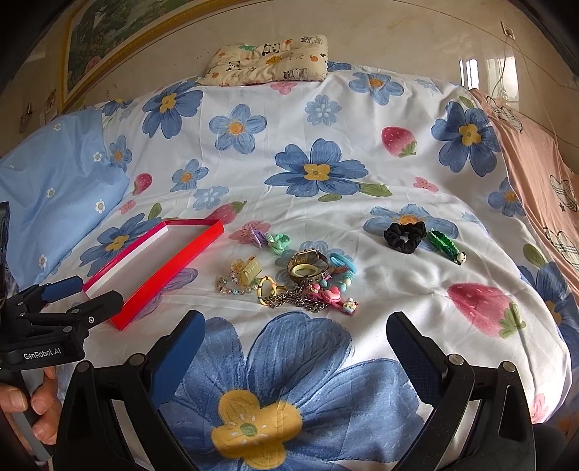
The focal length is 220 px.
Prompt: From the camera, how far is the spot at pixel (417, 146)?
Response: 0.545 m

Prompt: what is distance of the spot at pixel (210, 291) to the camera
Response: 0.282 m

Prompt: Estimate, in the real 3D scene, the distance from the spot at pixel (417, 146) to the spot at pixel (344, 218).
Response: 0.399 m

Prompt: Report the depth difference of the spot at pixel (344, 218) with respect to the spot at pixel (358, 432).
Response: 0.288 m

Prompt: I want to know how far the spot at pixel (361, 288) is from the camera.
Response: 0.259 m

